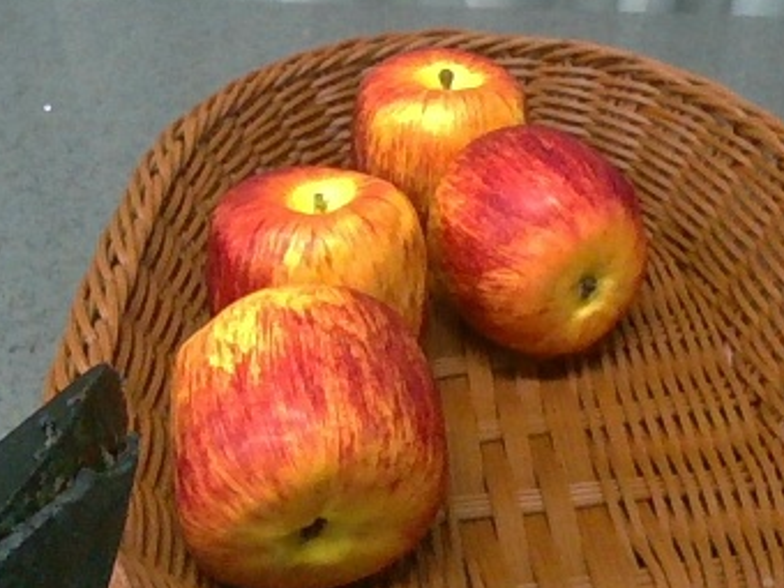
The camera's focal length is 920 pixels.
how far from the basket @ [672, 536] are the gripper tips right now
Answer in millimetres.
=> 178
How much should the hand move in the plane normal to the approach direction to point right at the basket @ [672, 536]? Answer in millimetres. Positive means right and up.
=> (63, -140)
